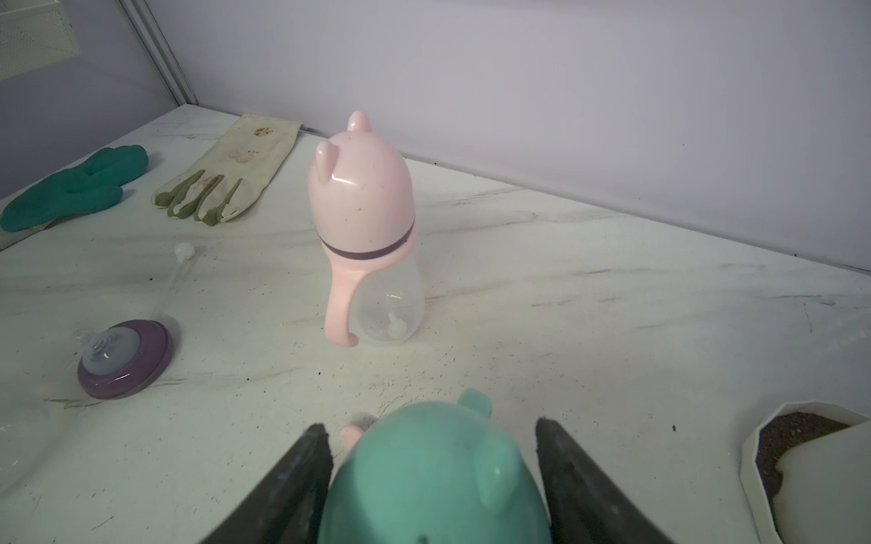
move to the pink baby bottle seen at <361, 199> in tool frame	left 40 mm; up 43 mm; forward 105 mm
